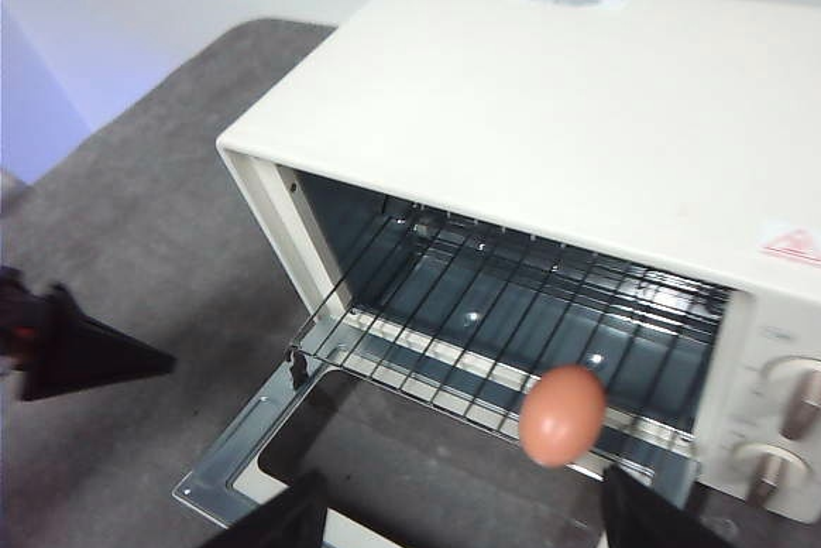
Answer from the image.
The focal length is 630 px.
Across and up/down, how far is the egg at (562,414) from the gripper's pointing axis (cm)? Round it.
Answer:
Right 5 cm and down 9 cm.
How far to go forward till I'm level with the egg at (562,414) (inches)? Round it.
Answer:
8 in.
